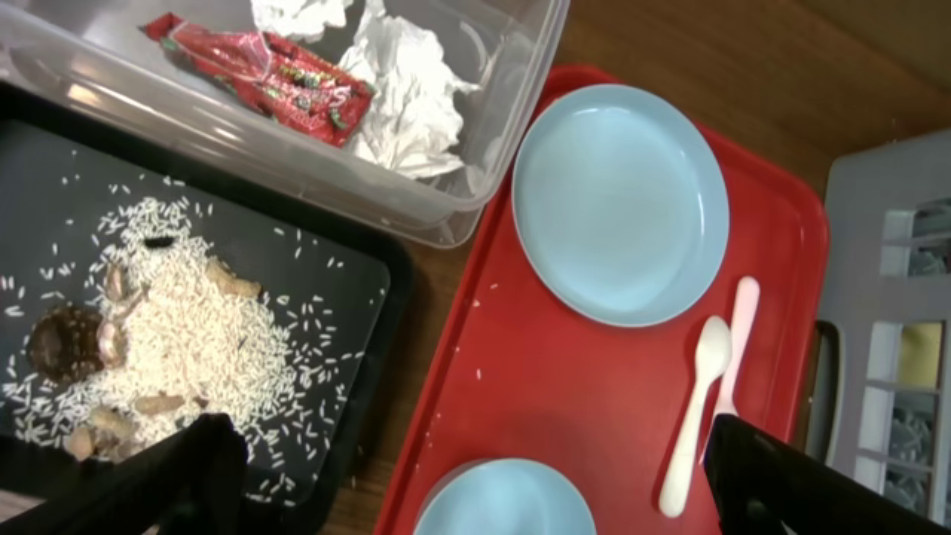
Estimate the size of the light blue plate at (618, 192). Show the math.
True size ≈ 18.9 cm
Edges: (603, 84), (638, 326)
Size in pixels = √((638 - 603)² + (326 - 84)²) = 245 px
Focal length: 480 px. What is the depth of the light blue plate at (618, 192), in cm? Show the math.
Depth = focal length · true size / size in pixels = 480 · 18.9 / 245 = 37.0 cm
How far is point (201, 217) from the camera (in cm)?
29.8
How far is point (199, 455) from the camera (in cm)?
8.1
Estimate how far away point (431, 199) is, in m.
0.238
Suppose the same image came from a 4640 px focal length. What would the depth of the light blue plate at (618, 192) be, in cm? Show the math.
Depth = focal length · true size / size in pixels = 4640 · 18.9 / 245 = 357.9 cm
